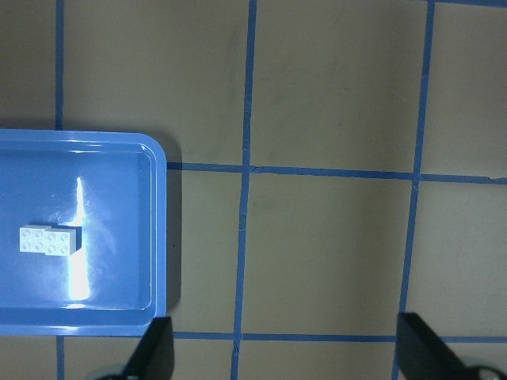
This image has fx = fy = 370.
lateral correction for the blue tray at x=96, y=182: left
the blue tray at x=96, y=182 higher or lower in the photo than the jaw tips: higher
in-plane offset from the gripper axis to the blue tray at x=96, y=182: left by 22 centimetres / up by 4 centimetres
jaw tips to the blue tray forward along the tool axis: 33 centimetres
